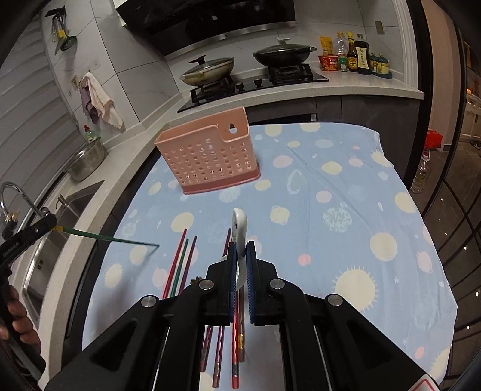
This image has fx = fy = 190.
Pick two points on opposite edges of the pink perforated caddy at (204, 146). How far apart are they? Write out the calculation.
Actual size ≈ 16.1 cm
Opposite edges: (197, 118), (217, 190)
Size in pixels = √((217 - 197)² + (190 - 118)²) = 75 px
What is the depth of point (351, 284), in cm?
20.0
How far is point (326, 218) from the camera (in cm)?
28.2
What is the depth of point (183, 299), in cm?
6.2
